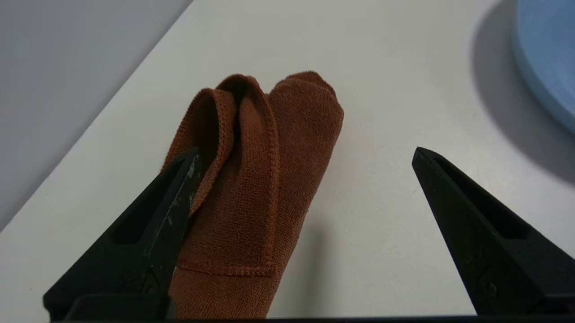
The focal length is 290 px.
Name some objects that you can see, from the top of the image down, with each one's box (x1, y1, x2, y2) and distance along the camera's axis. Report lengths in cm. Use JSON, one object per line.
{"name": "blue plate", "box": [513, 0, 575, 135], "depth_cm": 22.4}
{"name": "brown cloth", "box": [164, 72, 343, 319], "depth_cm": 14.7}

